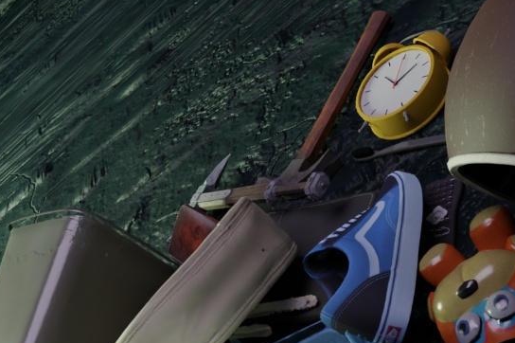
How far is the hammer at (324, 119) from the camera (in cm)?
112.5
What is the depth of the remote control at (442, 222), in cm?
88.0
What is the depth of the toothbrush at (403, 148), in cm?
98.4
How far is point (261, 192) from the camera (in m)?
1.050
